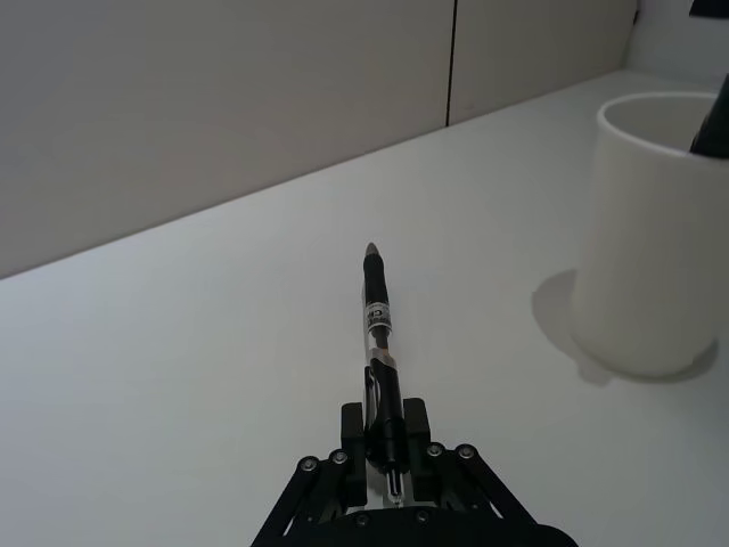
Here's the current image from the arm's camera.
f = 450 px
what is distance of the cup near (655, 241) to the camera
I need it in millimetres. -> 174mm
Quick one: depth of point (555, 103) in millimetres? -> 585mm
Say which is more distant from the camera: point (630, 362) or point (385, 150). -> point (385, 150)
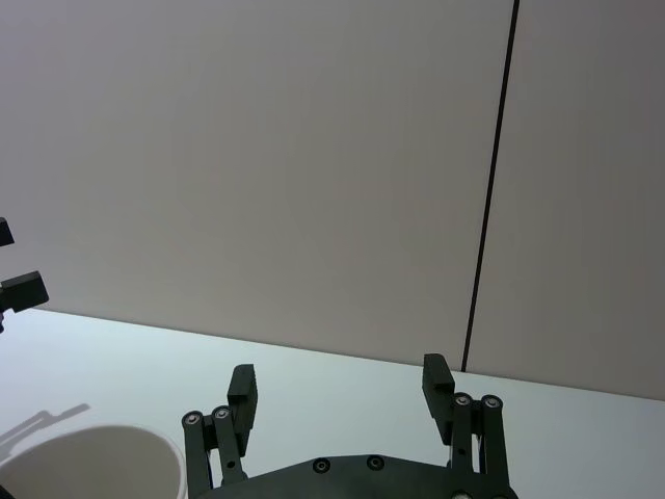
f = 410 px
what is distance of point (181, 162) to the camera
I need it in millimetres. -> 424mm
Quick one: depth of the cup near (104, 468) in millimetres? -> 196mm
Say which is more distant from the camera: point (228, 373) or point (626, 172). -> point (228, 373)
